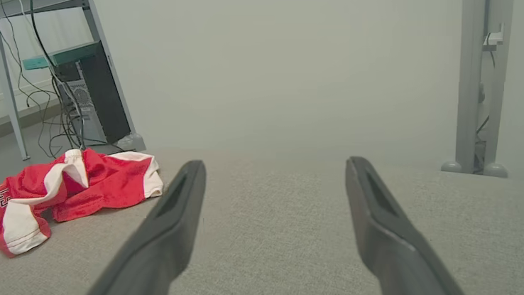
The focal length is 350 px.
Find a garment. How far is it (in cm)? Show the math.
Location: (86, 182)
Opposite edges: (57, 159), (81, 216)
Size in the image = √((81 - 57)² + (216 - 159)²) = 62 px
Physical size ≈ 8.4 cm
Depth = focal length × physical size / size in the image = 350 × 8.4 / 62 = 47.4 cm
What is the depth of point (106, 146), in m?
1.728
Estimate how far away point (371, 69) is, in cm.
70.5
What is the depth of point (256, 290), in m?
0.289
